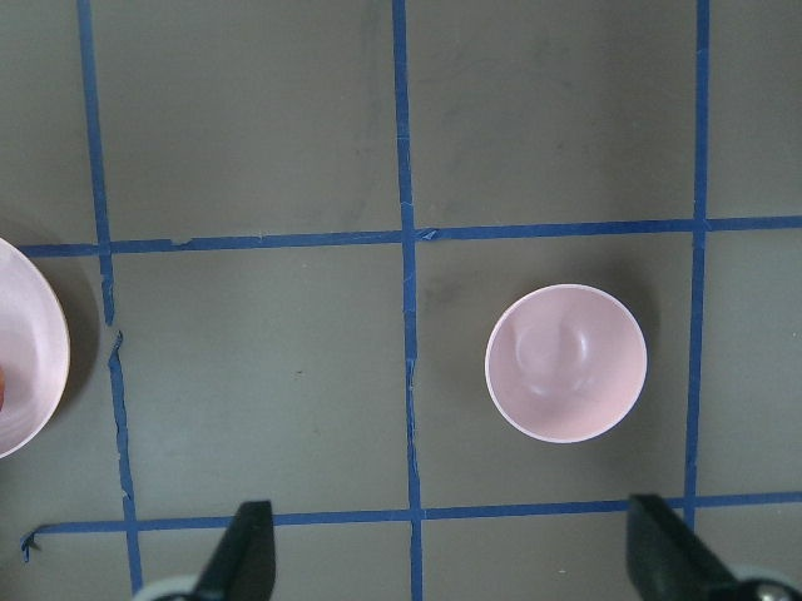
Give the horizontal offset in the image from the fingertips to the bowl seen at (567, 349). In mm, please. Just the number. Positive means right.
+118
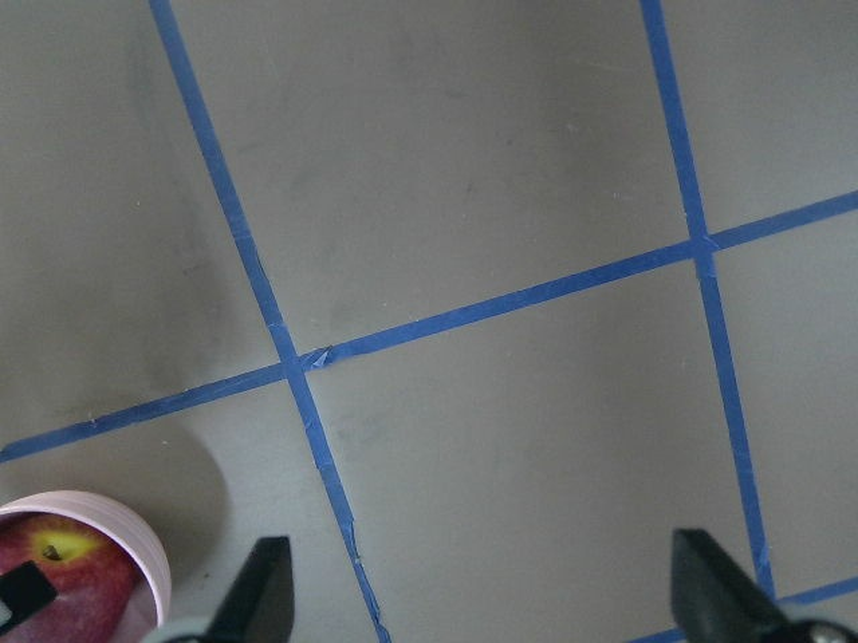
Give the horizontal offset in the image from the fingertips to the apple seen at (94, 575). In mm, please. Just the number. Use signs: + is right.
-186
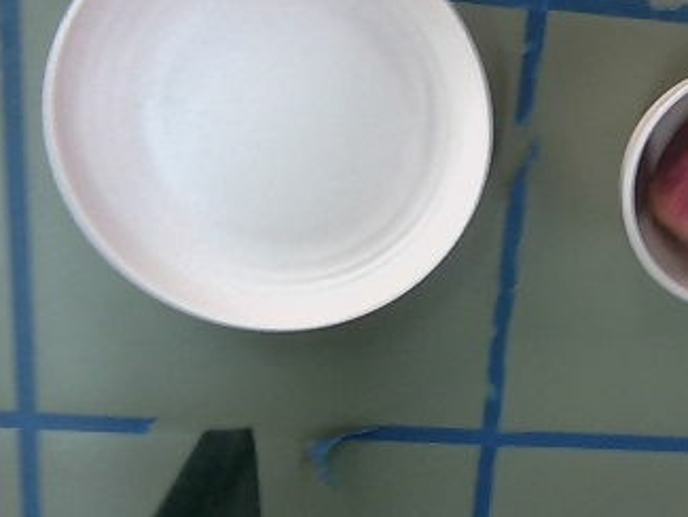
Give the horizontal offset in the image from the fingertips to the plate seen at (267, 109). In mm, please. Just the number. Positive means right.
-119
